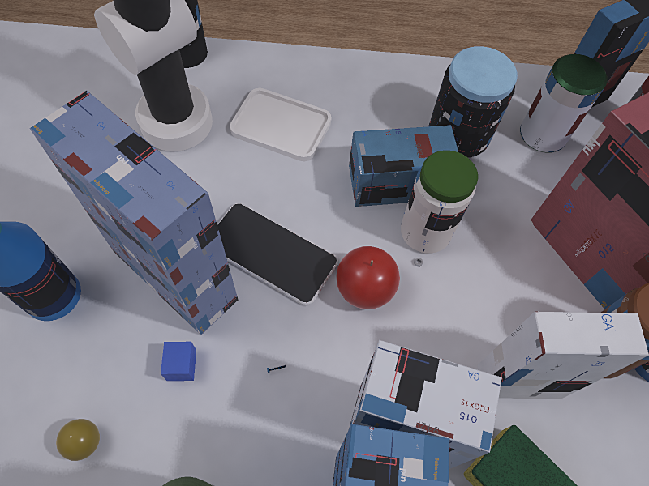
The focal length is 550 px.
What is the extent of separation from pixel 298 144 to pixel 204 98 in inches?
5.46

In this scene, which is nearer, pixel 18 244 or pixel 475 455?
pixel 475 455

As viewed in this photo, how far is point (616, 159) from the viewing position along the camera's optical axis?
543 mm

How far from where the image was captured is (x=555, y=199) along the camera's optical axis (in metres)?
0.65

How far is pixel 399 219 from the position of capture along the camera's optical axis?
705 mm

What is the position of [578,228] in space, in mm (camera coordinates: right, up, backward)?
(292, 16, -635)

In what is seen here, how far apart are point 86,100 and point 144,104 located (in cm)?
26.3

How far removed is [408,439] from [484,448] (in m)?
0.07

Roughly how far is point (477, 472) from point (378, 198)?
1.092 ft

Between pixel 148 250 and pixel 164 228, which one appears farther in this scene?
pixel 148 250

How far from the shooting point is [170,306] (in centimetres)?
64.1

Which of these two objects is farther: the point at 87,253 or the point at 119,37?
the point at 87,253

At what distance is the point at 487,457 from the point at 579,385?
117 mm

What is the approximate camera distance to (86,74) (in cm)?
79.8

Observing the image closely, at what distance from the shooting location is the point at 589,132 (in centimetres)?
78.2

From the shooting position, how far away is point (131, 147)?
0.46m

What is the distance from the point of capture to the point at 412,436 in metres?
0.39

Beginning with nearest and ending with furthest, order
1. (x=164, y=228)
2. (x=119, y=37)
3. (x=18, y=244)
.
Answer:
(x=164, y=228), (x=18, y=244), (x=119, y=37)

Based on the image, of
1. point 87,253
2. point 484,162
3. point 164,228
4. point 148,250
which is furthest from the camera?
point 484,162

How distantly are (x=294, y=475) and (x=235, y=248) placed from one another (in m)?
0.27

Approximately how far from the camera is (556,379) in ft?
1.73

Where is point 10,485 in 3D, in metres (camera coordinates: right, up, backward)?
(-0.312, -0.241, -0.549)

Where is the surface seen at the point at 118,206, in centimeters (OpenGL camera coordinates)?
(-16.1, 2.8, -43.0)
